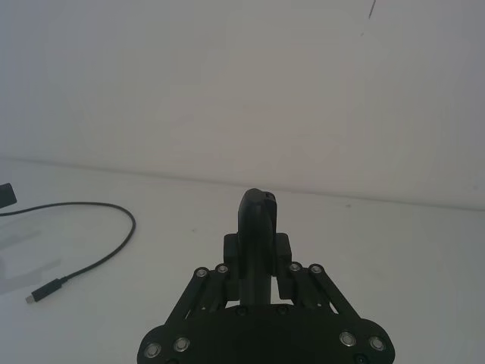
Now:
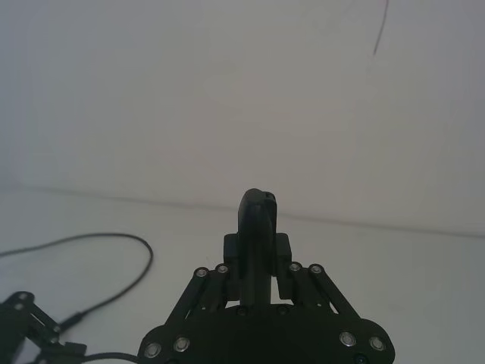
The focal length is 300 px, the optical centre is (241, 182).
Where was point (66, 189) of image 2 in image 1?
[44, 158]
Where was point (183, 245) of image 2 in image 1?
[167, 215]
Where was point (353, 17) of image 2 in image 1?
out of view
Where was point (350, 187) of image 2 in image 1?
[338, 160]
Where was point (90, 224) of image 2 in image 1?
[70, 193]
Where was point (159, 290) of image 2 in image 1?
[142, 259]
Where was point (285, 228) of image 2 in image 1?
hidden
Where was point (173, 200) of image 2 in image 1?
[157, 171]
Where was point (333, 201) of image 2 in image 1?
[321, 174]
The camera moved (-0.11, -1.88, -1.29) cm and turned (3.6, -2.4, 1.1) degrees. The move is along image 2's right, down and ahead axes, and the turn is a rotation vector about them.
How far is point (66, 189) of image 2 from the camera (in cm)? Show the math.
Match in image 1: (44, 158)
Lens distortion: small
Without the rotation = (44, 158) rotated by (-3.6, 2.4, -1.1) degrees = (62, 181)
Disparity in y = 181 - 189 = -8 px, too small to triangulate
Depth ≈ 66.9 cm
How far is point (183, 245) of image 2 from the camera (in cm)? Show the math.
Match in image 1: (167, 215)
Lens distortion: small
Without the rotation = (167, 215) rotated by (-3.6, 2.4, -1.1) degrees = (180, 235)
Disparity in y = 235 - 245 = -10 px
Pixels from centre = 235 - 182 = 53 px
Depth = (focal length × move down - pixels from centre × move ahead) / disparity = (300 × (-1.88) - 53 × (-1.29)) / (-10) = (-564 - (-68.37)) / (-10) = -495.63 / (-10) = 49.6 cm
